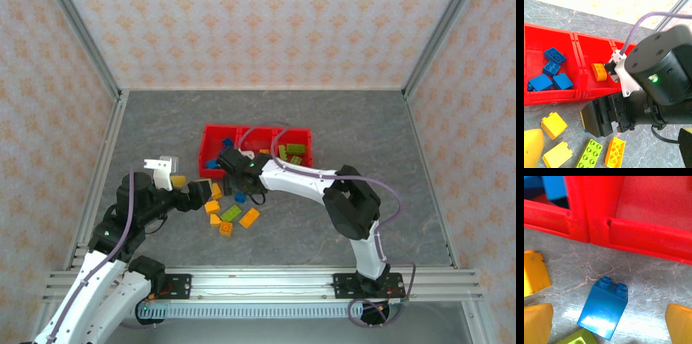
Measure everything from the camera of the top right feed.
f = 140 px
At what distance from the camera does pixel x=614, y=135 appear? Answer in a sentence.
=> The range from the camera to pixel x=614, y=135 is 34.7 cm.
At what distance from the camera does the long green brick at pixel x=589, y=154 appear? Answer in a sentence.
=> The range from the camera to the long green brick at pixel x=589, y=154 is 27.9 cm.
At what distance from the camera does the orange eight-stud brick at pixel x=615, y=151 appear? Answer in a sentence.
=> The range from the camera to the orange eight-stud brick at pixel x=615, y=151 is 30.8 cm.
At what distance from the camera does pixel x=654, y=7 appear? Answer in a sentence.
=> The range from the camera to pixel x=654, y=7 is 75.8 cm.
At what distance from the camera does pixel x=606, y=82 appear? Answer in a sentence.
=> The range from the camera to pixel x=606, y=82 is 43.1 cm.
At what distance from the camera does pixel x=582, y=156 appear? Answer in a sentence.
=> The range from the camera to pixel x=582, y=156 is 27.0 cm.
